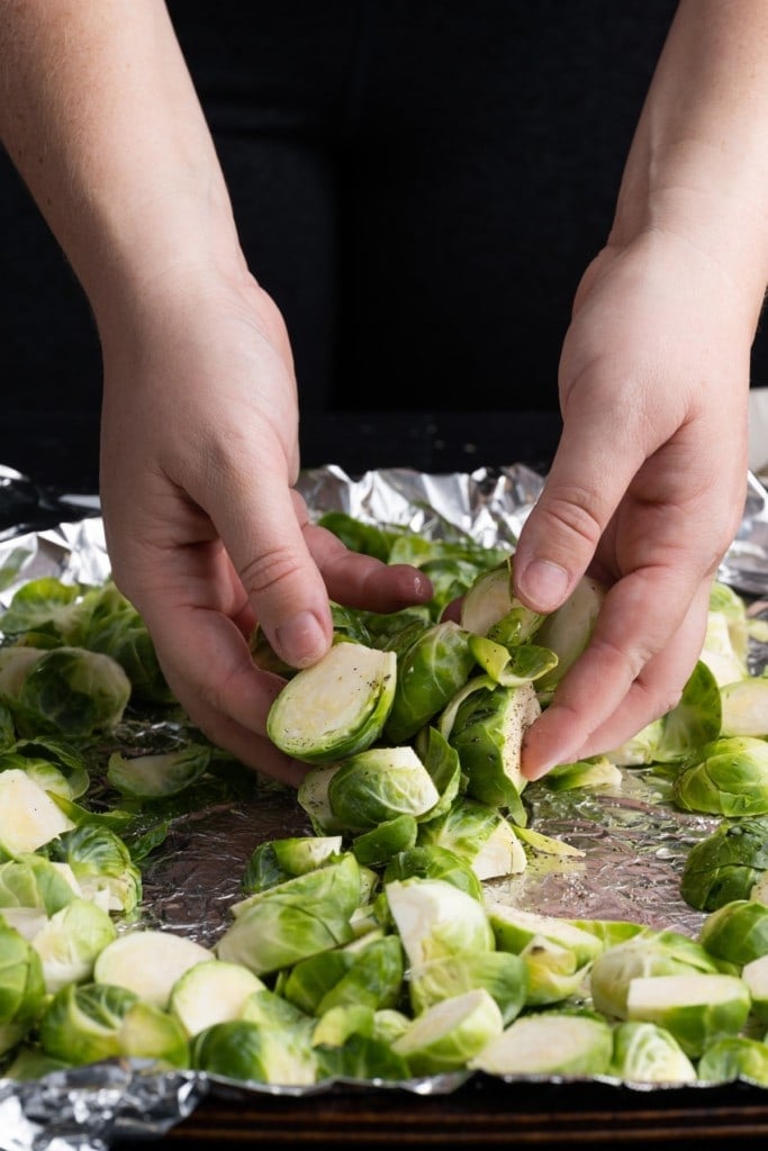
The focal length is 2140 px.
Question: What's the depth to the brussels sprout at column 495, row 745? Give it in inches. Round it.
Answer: about 26 inches

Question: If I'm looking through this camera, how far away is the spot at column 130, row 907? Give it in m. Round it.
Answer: about 0.64 meters

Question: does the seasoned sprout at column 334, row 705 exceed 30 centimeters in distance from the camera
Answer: yes

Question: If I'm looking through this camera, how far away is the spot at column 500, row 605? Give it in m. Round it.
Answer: about 0.68 meters

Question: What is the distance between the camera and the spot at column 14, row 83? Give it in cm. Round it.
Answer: about 72 centimeters

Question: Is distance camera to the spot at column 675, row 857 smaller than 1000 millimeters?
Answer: yes

